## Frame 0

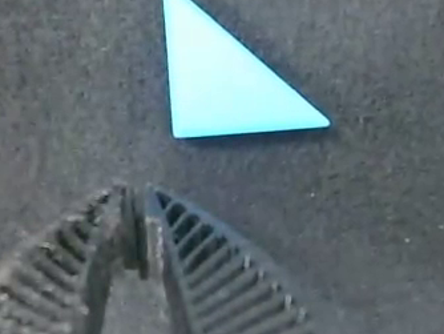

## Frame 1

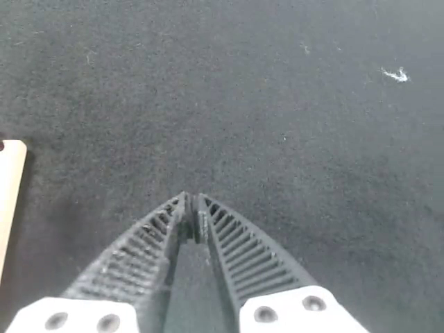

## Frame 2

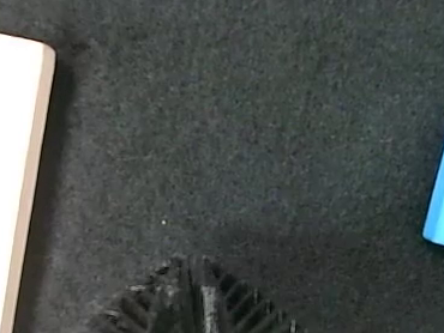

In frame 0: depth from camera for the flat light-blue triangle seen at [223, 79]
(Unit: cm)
About 13.3 cm.
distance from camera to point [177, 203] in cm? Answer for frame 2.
The depth is 13.4 cm.
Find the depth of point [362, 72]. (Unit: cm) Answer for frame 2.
It's roughly 13.3 cm from the lens.
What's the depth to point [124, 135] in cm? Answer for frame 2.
About 13.4 cm from the camera.
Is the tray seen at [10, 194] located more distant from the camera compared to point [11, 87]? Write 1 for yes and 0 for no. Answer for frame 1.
0
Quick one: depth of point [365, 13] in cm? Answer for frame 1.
It's about 27.1 cm away.
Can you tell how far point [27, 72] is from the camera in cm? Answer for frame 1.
It's about 21.8 cm away.
